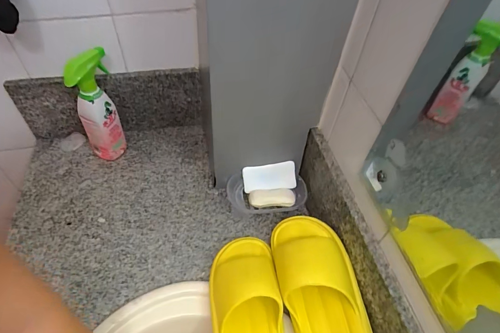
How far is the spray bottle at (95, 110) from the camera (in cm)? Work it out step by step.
Edges: (81, 52), (106, 160)
Physical span ~ 23.2 cm
Apparent span = sqrt((106 - 81)**2 + (160 - 52)**2) = 111 px
Focal length ~ 300 px
Distance from the camera = focal length * physical span / apparent span = 300 * 23.2 / 111 = 62.7 cm
